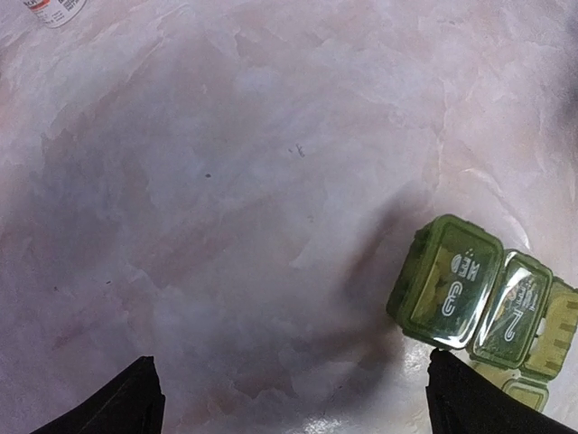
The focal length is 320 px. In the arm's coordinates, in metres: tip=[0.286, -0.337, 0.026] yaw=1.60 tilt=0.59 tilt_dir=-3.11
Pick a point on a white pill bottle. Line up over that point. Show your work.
White pill bottle: at (55, 13)
Going straight down, the gripper lands at: (293, 358)
Error right in the image ≈ -0.132 m
Error up in the image ≈ 0.174 m
Image right, in the arm's axes = (cos(yaw), sin(yaw)) = (cos(1.60), sin(1.60)) = (-0.029, 1.000)
Image up, in the arm's axes = (-sin(yaw), cos(yaw)) = (-1.000, -0.029)
Move = error right × image right + error up × image up = -0.132 × (-0.029, 1.000) + 0.174 × (-1.000, -0.029) = (-0.170, -0.137) m
Target = tip + move = (0.286, -0.337) + (-0.170, -0.137) = (0.116, -0.474) m
Distance to move = √((-0.170)² + (-0.137)²) = 0.218 m
Lined up already (within 0.02 m)? 0.218 ≥ 0.02, so no
